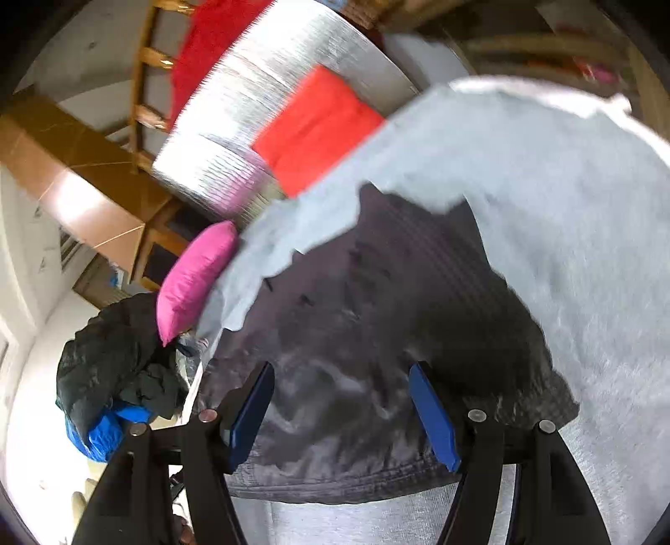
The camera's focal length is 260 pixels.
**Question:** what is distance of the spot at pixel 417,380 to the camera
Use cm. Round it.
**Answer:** Approximately 10 cm.

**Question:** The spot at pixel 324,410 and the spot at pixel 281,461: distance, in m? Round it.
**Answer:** Approximately 0.06 m.

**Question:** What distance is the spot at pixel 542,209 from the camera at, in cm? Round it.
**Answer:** Its depth is about 16 cm.

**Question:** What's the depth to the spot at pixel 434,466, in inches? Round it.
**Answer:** 4 in from the camera.

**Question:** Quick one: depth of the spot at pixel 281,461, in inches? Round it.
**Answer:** Roughly 7 in.

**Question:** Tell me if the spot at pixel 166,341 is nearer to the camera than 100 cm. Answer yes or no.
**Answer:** Yes

